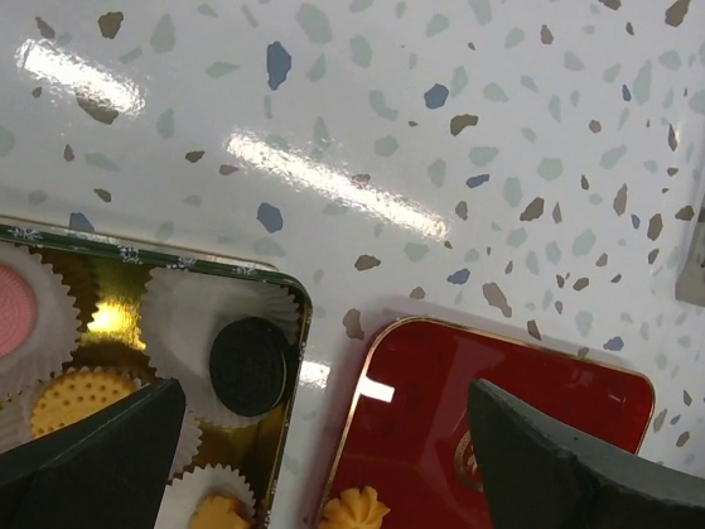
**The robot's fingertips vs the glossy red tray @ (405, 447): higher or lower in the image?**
Higher.

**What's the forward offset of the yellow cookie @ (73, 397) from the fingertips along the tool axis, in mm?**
36 millimetres.

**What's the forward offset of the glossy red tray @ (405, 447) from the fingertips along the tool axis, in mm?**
59 millimetres.

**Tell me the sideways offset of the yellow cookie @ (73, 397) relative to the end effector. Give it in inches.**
Left 4.6 inches.

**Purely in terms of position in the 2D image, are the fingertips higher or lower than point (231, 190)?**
Lower.

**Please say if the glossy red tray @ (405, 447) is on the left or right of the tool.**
Right.

